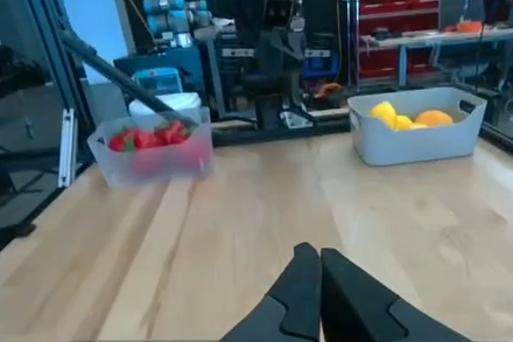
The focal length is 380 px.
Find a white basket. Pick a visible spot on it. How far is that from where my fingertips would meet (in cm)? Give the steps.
Where the fingertips would meet: at (323, 262), depth ≈ 10.9 cm
White basket: at (386, 147), depth ≈ 57.6 cm
Forward = object depth - fingertip depth = 57.6 - 10.9 = 46.7 cm
Right of the fingertips ≈ 14.1 cm
Down from the fingertips ≈ -9.5 cm
Distance = sqrt(forward^2 + right^2 + down^2) = sqrt(46.7^2 + 14.1^2 + (-9.5)^2) = 49.7 cm
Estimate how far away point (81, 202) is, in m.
0.578
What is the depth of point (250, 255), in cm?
41.3
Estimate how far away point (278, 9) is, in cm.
54.8
